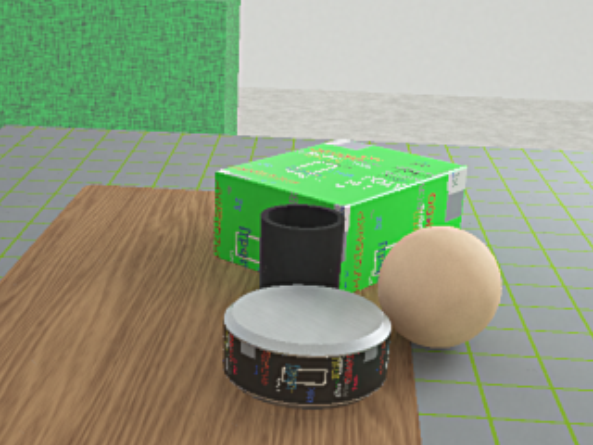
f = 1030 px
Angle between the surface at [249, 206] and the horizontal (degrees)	90
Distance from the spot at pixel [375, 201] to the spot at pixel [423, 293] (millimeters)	113
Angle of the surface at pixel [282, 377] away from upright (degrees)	0
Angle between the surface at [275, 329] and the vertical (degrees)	89
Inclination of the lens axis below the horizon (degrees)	18
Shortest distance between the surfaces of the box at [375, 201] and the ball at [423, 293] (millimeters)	43
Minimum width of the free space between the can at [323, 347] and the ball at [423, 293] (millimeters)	12
